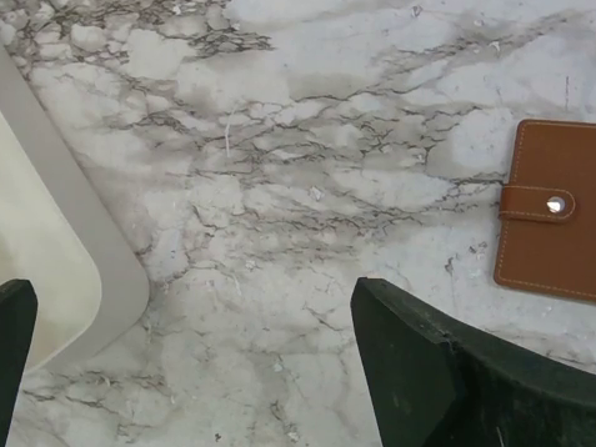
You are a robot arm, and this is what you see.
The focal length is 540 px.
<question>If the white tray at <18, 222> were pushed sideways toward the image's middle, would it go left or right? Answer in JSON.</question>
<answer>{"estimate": "right"}</answer>
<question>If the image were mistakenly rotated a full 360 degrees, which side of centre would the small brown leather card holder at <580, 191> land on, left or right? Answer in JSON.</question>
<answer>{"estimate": "right"}</answer>
